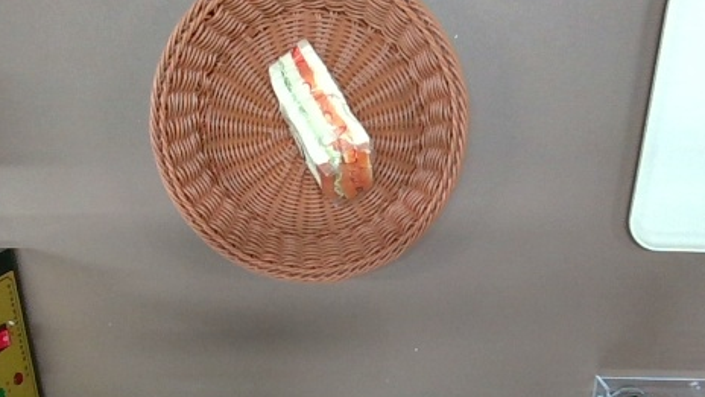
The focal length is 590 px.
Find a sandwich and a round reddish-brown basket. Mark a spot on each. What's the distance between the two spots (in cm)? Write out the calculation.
Sandwich: at (322, 119), depth ≈ 48.6 cm
Round reddish-brown basket: at (222, 130), depth ≈ 59.0 cm
Gap in the image plane ≈ 10.3 cm
Depth gap = 59.0 - 48.6 = 10.4 cm
Distance = sqrt(gap in the image plane^2 + depth gap^2) = sqrt(10.3^2 + 10.4^2) = 14.6 cm
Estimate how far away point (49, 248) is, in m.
0.646
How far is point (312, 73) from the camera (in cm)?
52.2
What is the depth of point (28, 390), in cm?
65.9
